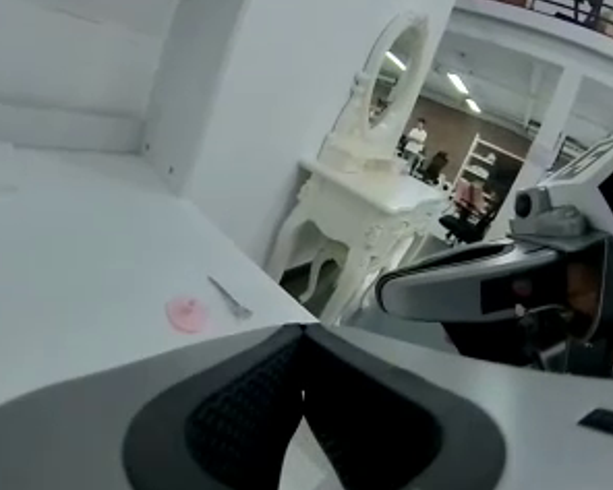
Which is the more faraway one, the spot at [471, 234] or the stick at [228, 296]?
My answer is the spot at [471, 234].
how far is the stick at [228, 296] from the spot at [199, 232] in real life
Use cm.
The distance is about 15.3 cm.
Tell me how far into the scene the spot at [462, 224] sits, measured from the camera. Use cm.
Estimated at 361.8 cm.
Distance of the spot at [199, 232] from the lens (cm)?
51.7 cm, roughly.
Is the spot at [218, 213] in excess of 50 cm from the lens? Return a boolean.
True
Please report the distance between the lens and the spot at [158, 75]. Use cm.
The camera is 59.8 cm from the spot at [158, 75].
